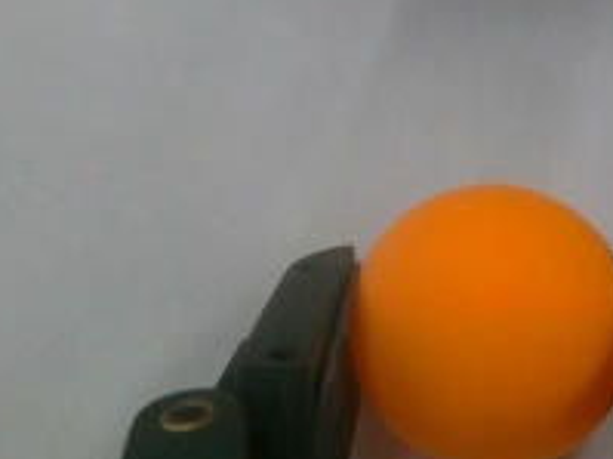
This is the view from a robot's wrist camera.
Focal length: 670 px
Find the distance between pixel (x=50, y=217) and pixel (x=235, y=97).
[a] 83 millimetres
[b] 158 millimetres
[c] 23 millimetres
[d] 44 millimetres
d
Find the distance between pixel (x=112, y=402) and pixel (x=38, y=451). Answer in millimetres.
12 millimetres
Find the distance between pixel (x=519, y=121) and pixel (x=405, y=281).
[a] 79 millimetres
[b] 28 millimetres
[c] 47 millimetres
a
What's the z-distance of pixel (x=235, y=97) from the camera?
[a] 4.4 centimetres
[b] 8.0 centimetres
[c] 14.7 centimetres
c
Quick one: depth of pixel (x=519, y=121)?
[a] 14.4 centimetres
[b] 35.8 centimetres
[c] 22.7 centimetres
a
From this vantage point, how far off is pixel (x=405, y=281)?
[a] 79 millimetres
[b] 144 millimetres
a
